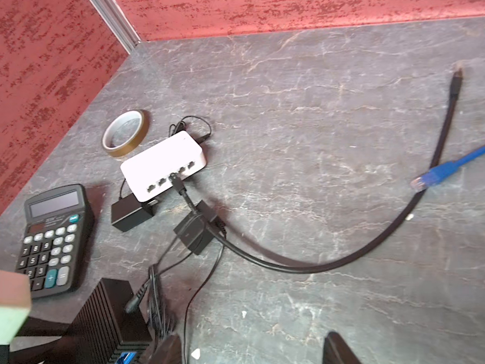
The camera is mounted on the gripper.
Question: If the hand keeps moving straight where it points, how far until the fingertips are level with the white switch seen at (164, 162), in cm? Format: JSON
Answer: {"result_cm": 29.0}

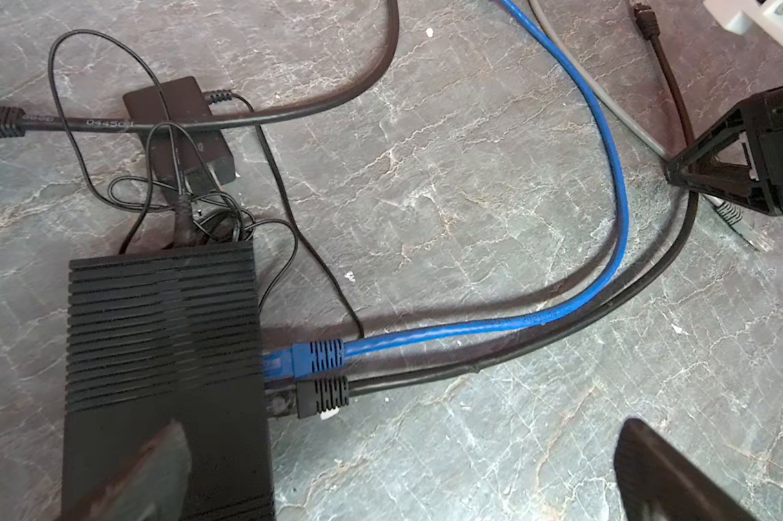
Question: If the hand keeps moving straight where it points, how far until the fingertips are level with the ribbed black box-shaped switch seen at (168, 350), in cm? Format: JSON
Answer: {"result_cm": 6.4}

